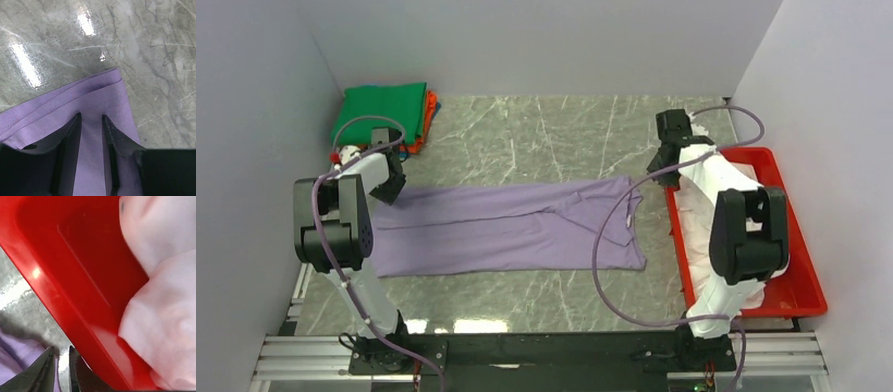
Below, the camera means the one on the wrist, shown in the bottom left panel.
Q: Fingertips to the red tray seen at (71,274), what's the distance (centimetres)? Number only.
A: 5.1
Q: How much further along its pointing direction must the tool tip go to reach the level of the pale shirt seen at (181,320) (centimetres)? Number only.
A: 2.7
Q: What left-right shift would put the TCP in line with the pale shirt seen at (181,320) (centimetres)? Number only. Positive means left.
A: -8.6
